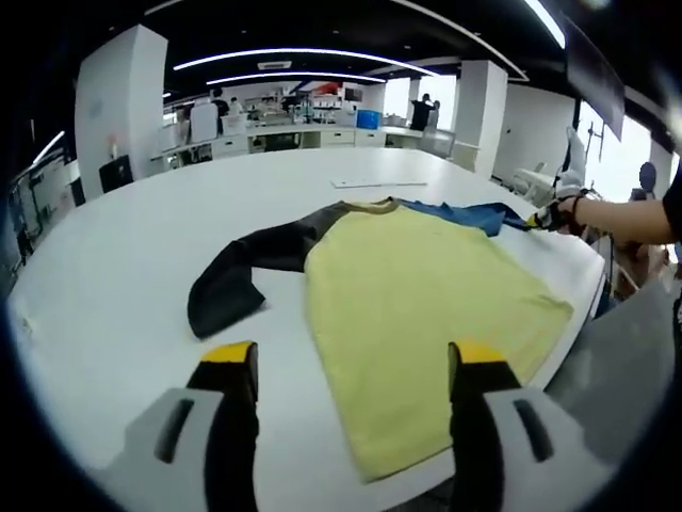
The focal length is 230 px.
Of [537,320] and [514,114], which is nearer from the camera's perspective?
[537,320]

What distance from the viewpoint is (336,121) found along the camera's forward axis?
2.89 metres

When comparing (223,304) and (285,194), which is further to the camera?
(285,194)

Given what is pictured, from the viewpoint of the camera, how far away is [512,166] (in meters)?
3.94

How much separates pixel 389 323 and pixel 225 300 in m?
0.18

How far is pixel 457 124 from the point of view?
12.608ft

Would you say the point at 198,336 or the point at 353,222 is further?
the point at 353,222

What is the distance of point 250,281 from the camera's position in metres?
0.26

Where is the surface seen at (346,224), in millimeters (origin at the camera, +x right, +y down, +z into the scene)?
(-7, -46, 388)

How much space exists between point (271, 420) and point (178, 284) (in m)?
0.23

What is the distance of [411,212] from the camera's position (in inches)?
17.90

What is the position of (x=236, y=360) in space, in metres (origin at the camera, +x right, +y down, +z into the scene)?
(-0.052, 0.049, 0.083)

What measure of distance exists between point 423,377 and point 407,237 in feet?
0.79

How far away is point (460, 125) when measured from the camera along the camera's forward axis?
12.363 ft

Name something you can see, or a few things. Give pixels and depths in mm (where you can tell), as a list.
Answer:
- shirt [415, 299]: 258 mm
- white table [129, 246]
- blue sleeve [464, 217]: 468 mm

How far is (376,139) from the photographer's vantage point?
8.001ft

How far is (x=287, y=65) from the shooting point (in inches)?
177.21

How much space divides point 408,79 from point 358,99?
2.44 m
